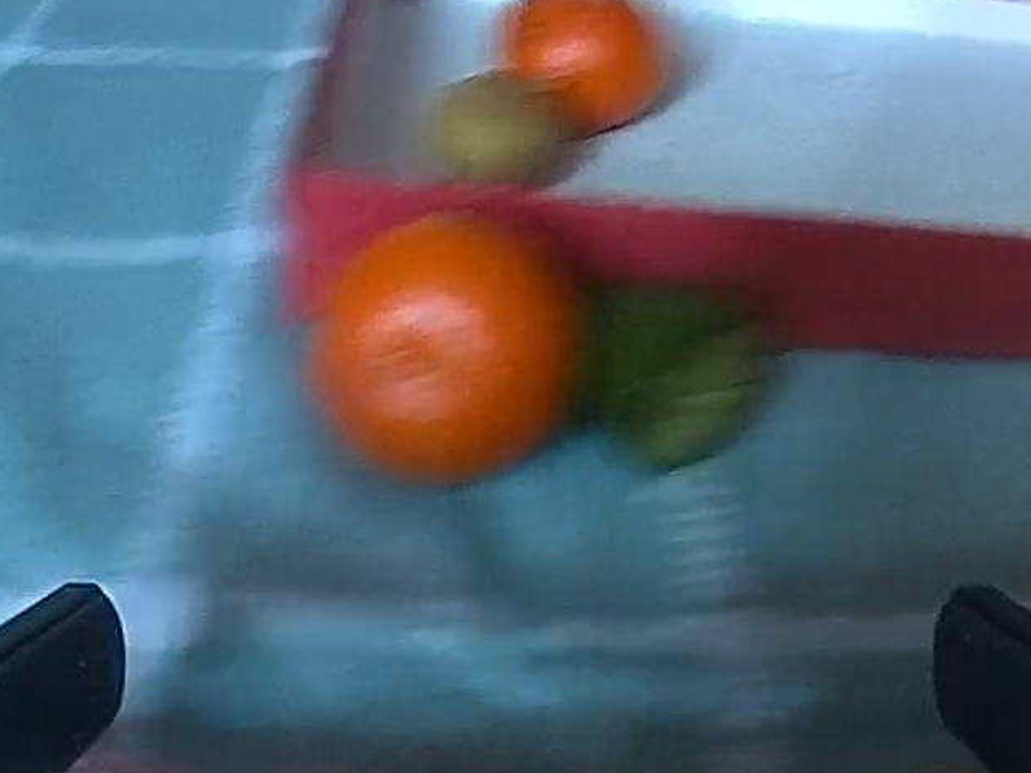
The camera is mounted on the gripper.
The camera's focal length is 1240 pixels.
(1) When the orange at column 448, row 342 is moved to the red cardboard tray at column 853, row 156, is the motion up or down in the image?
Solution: Up
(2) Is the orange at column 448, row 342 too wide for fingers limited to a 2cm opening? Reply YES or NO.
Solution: YES
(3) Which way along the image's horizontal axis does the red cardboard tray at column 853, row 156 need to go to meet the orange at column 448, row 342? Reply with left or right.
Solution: Left
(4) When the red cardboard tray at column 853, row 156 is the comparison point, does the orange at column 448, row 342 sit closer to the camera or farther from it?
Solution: Closer
